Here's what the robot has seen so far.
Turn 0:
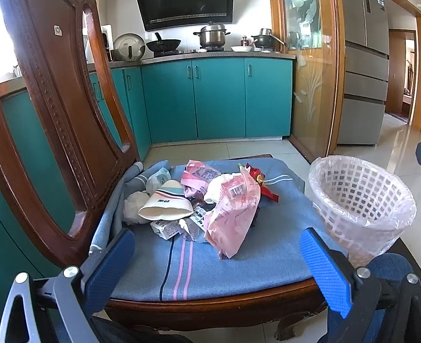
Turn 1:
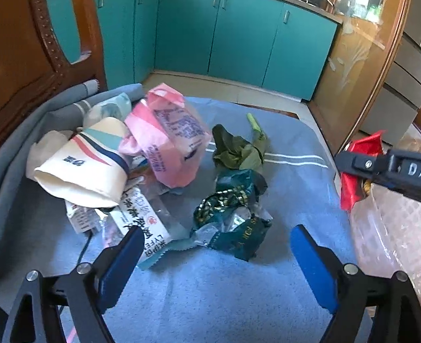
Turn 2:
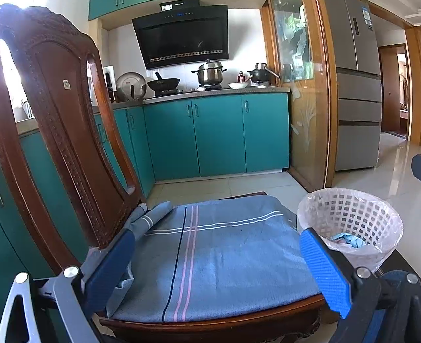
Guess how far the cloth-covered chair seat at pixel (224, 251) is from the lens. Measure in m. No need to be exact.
0.4 meters
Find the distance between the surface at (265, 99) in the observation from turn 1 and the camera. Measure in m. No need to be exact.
1.4 meters
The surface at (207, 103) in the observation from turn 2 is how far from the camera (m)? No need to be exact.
1.6 meters
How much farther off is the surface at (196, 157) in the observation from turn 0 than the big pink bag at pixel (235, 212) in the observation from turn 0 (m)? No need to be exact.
1.3 meters
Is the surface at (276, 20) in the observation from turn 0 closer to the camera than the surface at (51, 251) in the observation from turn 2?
no
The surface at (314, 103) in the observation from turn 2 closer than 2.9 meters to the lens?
yes
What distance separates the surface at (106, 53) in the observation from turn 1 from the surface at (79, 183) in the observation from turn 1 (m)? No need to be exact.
0.9 meters
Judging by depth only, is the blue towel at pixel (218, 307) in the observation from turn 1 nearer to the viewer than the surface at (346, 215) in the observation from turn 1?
yes
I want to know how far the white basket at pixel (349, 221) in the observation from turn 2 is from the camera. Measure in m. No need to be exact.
0.5 meters
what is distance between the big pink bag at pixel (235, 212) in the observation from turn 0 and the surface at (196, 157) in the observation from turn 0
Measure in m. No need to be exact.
1.3 meters
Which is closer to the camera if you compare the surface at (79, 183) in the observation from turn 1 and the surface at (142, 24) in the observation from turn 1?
the surface at (79, 183) in the observation from turn 1
